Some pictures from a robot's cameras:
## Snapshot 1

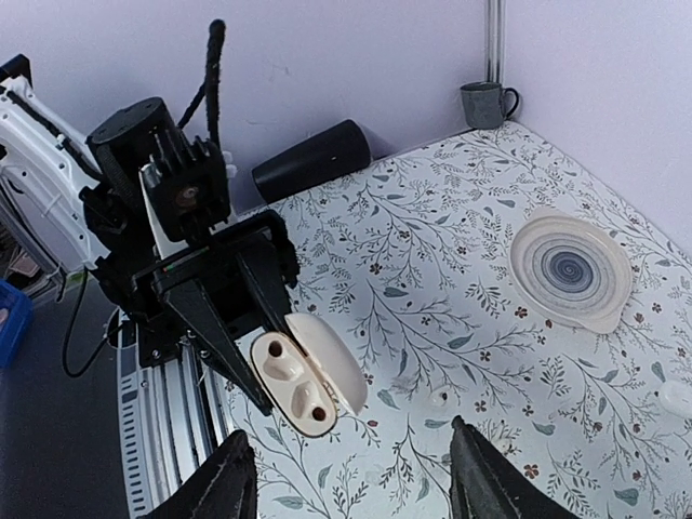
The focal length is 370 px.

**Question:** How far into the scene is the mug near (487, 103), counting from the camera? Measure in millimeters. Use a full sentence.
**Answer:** The estimated depth of the mug near (487, 103) from the camera is 680 mm.

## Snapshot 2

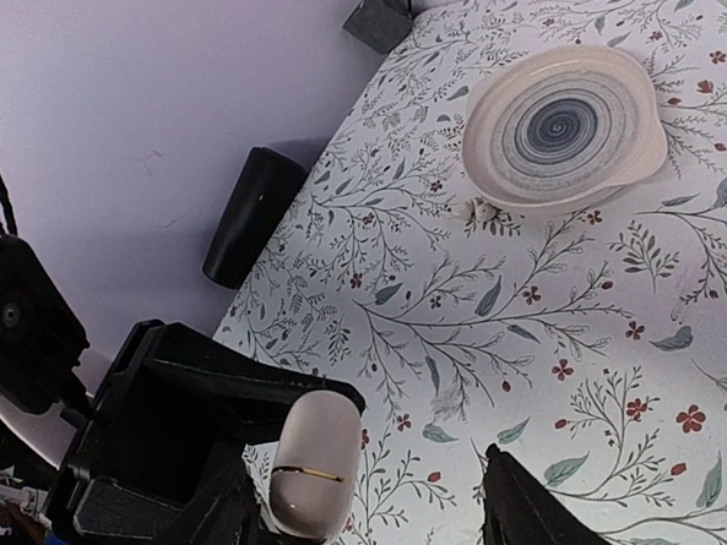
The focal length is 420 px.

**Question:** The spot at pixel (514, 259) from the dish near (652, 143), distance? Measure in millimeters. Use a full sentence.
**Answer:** The dish near (652, 143) lies at a distance from the spot at pixel (514, 259) of about 139 mm.

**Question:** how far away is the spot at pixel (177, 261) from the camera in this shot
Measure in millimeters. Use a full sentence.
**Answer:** The scene depth at the spot at pixel (177, 261) is 623 mm.

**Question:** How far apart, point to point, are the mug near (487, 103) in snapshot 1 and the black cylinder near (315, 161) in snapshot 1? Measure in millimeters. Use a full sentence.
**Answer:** Measured in 3D, the distance from the mug near (487, 103) in snapshot 1 to the black cylinder near (315, 161) in snapshot 1 is 379 mm.

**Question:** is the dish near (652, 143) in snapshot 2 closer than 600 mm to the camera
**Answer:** yes

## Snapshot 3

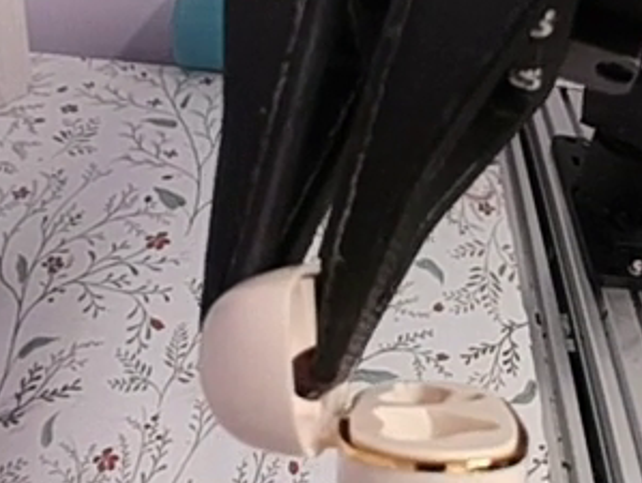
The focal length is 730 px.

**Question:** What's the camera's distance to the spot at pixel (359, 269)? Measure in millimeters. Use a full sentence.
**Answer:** Looking through the camera, the spot at pixel (359, 269) is about 99 mm away.

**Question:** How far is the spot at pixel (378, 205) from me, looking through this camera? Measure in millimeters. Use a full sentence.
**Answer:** The photo places the spot at pixel (378, 205) at a depth of 98 mm.

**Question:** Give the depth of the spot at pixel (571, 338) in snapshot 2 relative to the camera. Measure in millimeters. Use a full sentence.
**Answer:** The photo places the spot at pixel (571, 338) in snapshot 2 at a depth of 254 mm.

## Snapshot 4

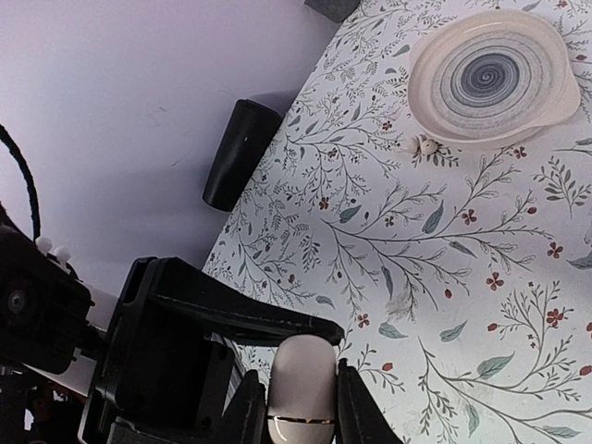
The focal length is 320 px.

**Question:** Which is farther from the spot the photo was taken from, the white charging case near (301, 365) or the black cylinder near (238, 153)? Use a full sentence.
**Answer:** Of the white charging case near (301, 365) and the black cylinder near (238, 153), the one with the larger depth is the black cylinder.

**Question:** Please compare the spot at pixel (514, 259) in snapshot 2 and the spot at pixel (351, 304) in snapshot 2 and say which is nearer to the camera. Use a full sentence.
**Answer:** Of the two, the spot at pixel (514, 259) in snapshot 2 and the spot at pixel (351, 304) in snapshot 2, the one nearest the camera is the spot at pixel (514, 259) in snapshot 2.

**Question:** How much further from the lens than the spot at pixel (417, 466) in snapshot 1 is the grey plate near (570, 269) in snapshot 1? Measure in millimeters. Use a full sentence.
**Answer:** Along the optical axis, the grey plate near (570, 269) in snapshot 1 is offset behind the spot at pixel (417, 466) in snapshot 1 by 110 mm.

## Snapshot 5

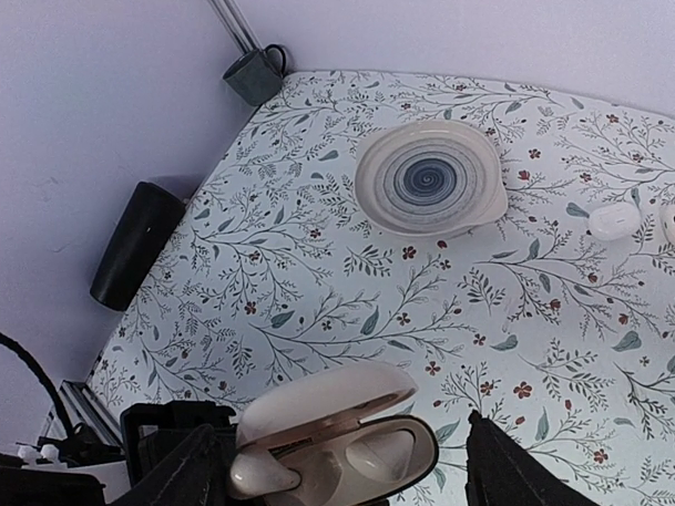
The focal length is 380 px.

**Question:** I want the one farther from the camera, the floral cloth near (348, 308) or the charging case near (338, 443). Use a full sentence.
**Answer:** For the floral cloth near (348, 308) versus the charging case near (338, 443), the deeper object is the floral cloth.

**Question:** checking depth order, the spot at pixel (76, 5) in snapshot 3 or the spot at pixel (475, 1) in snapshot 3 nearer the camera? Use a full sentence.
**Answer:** Depth-wise, of the spot at pixel (76, 5) in snapshot 3 and the spot at pixel (475, 1) in snapshot 3, the nearer is the spot at pixel (475, 1) in snapshot 3.

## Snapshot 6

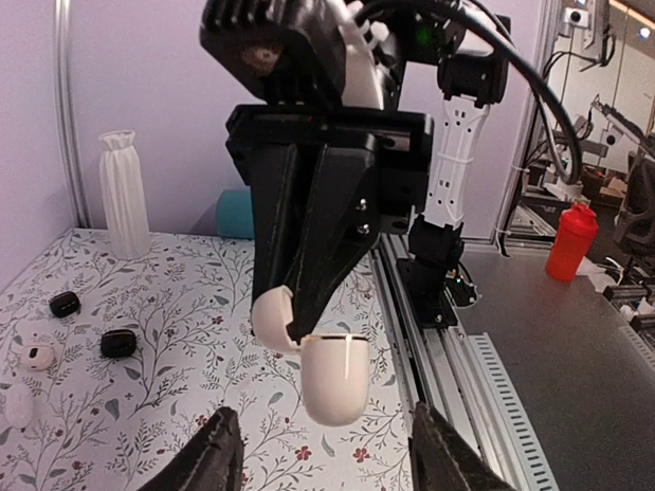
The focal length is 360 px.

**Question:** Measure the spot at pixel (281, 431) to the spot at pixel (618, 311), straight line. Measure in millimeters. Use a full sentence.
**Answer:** The spot at pixel (281, 431) and the spot at pixel (618, 311) are 718 mm apart.

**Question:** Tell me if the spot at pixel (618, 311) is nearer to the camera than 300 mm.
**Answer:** no

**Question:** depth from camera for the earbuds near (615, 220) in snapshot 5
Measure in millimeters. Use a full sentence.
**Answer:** From the lens, the earbuds near (615, 220) in snapshot 5 is about 327 mm away.

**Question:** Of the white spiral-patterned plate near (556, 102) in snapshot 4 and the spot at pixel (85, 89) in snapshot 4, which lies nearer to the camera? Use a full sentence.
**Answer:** Between the white spiral-patterned plate near (556, 102) in snapshot 4 and the spot at pixel (85, 89) in snapshot 4, the one that comes first in depth is the white spiral-patterned plate near (556, 102) in snapshot 4.

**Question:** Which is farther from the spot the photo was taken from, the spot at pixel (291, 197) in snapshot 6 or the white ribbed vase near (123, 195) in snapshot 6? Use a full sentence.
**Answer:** For the spot at pixel (291, 197) in snapshot 6 versus the white ribbed vase near (123, 195) in snapshot 6, the deeper object is the white ribbed vase near (123, 195) in snapshot 6.

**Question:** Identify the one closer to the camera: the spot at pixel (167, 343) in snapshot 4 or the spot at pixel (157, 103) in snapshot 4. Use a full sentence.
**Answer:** Checking the spot at pixel (167, 343) in snapshot 4 against the spot at pixel (157, 103) in snapshot 4, the one with less depth is the spot at pixel (167, 343) in snapshot 4.

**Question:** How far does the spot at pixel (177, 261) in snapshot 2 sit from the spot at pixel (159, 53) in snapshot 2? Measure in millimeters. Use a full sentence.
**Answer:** The straight-line distance between the spot at pixel (159, 53) in snapshot 2 and the spot at pixel (177, 261) in snapshot 2 is 325 mm.

